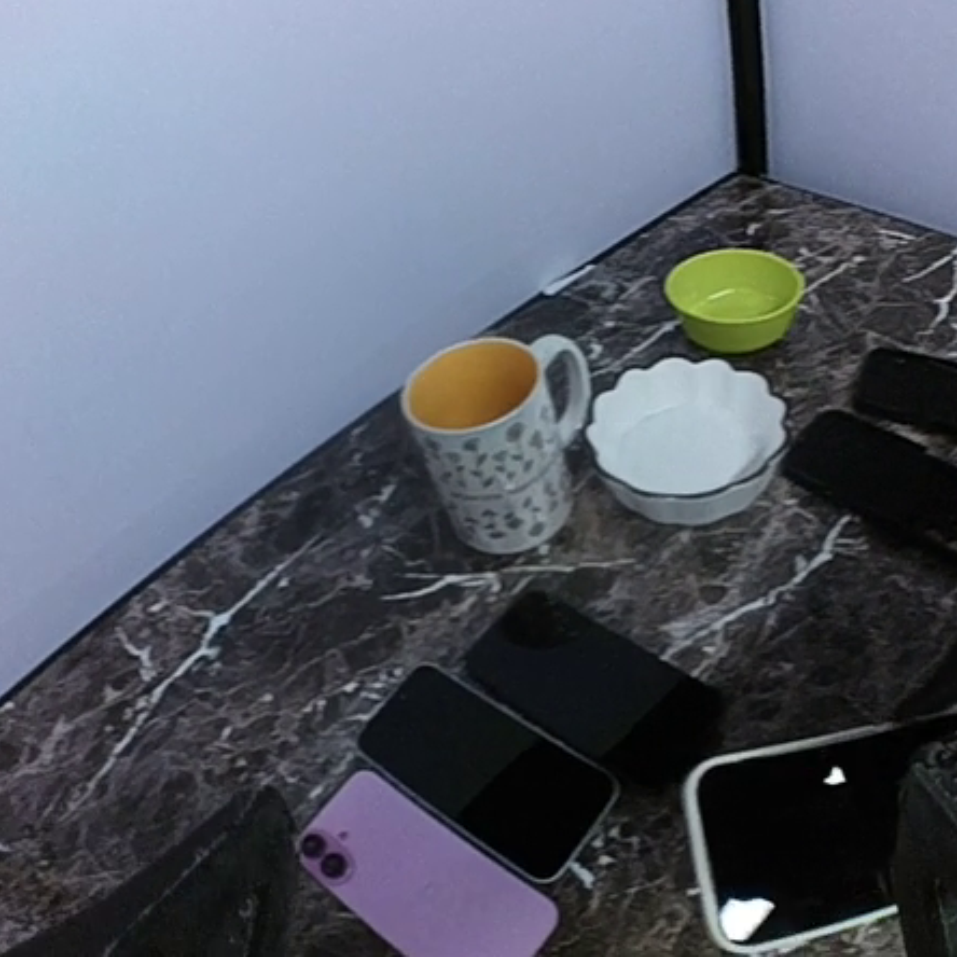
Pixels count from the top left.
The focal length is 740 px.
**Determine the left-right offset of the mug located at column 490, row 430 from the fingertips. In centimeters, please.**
5.4 centimeters left

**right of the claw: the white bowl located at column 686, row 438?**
yes

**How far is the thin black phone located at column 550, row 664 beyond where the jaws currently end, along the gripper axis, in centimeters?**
around 26.6 centimeters

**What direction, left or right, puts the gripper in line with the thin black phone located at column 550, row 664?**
left

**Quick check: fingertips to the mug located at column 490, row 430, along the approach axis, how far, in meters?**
around 0.312 meters

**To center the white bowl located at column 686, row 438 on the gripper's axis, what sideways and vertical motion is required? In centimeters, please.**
7.2 centimeters right; 12.6 centimeters down

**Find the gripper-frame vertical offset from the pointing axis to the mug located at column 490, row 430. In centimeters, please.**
7.3 centimeters down

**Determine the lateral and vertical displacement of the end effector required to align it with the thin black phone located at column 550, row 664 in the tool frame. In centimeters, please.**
2.1 centimeters left; 20.1 centimeters down

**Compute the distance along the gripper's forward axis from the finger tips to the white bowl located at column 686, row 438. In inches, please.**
around 16.6 inches

